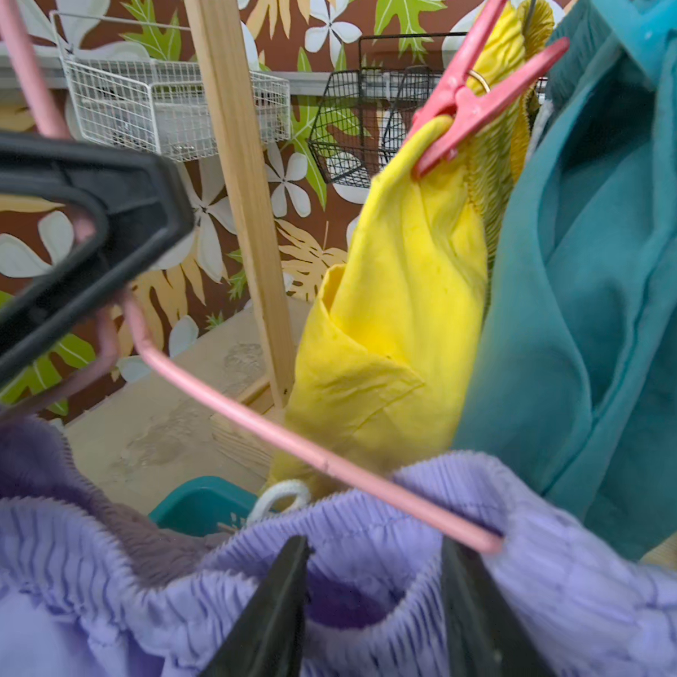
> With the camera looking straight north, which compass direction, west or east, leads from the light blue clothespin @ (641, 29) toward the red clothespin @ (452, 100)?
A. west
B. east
A
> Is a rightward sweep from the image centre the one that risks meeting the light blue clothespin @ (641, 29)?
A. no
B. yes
B
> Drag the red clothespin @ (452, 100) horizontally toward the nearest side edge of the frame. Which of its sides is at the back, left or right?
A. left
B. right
A
